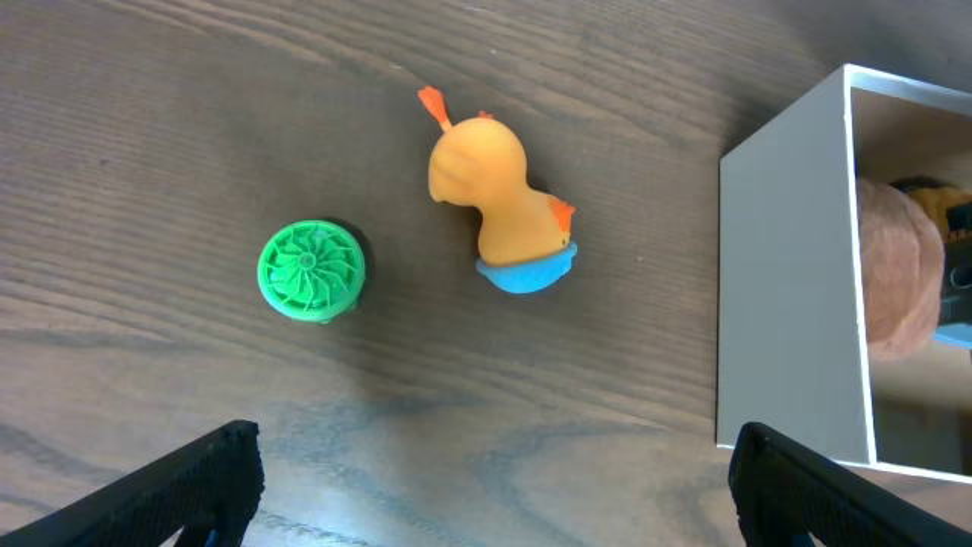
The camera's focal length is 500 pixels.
**Question:** Could you tell me the width of the green round toy at (312, 257) (millimeters)? Reply in plain English.
**Answer:** Maybe 51 millimetres.

